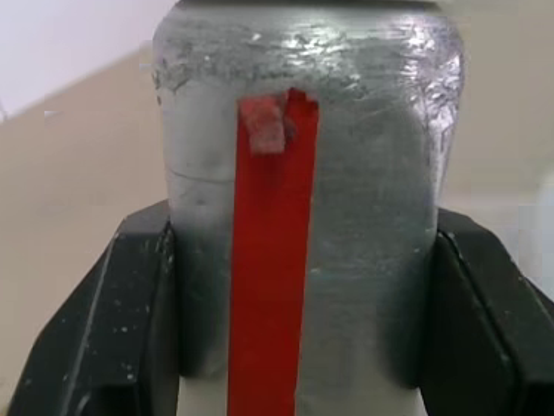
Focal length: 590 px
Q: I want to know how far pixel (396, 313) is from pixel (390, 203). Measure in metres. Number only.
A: 0.016
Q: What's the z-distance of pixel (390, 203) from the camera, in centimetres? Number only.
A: 7.2
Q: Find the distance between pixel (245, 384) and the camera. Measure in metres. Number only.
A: 0.075
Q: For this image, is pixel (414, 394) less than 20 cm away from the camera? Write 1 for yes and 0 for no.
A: 1
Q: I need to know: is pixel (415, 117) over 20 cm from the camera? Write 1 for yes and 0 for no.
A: 0
